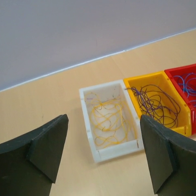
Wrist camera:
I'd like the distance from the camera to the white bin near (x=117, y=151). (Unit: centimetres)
35.6 centimeters.

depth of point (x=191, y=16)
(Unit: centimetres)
61.5 centimeters.

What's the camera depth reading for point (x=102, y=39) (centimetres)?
55.6 centimeters.

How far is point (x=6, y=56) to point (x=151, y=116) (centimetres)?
45.2 centimeters.

